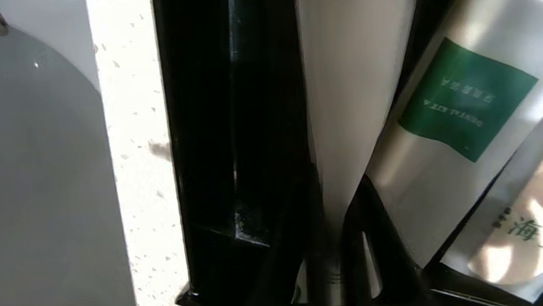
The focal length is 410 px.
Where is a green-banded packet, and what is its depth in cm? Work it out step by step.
Location: (467, 101)
Endpoints: (443, 143), (490, 59)
Apparent span = √((490 − 443)² + (143 − 59)²) = 96 px
Actual span ≈ 2.7 cm
Depth = focal length × actual span ÷ apparent span = 410 × 2.7 ÷ 96 = 11.5 cm
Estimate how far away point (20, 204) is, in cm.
109.7
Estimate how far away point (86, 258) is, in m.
1.17
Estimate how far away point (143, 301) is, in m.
0.25
